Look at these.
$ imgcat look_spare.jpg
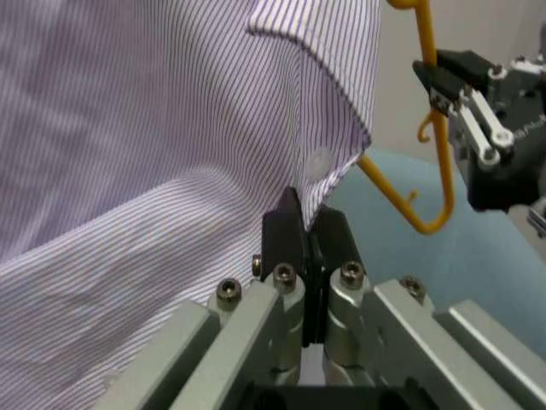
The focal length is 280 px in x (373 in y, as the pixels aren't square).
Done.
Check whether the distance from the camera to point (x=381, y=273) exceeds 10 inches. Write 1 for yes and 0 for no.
1
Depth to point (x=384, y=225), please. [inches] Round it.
About 26 inches
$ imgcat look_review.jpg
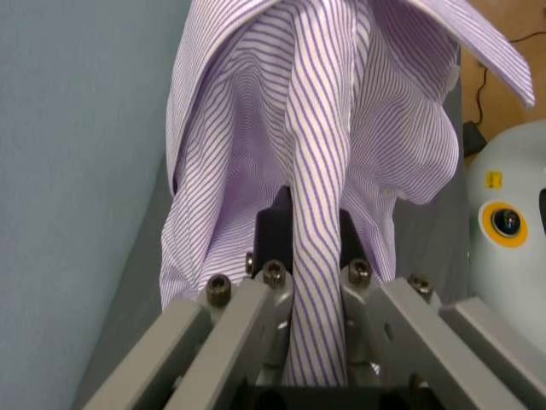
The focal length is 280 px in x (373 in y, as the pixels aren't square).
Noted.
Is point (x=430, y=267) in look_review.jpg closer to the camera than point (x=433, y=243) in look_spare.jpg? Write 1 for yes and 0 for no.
1
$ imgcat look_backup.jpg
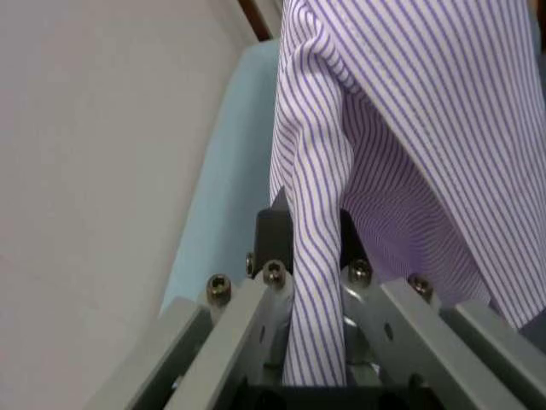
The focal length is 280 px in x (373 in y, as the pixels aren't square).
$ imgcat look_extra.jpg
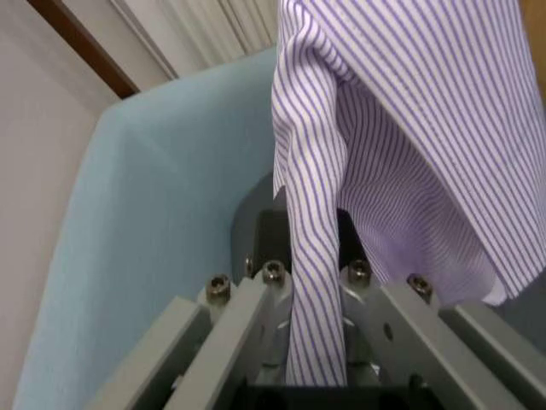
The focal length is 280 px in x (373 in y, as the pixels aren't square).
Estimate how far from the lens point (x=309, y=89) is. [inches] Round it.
About 5 inches
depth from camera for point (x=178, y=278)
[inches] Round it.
About 22 inches
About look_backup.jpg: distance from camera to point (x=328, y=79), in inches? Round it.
About 4 inches
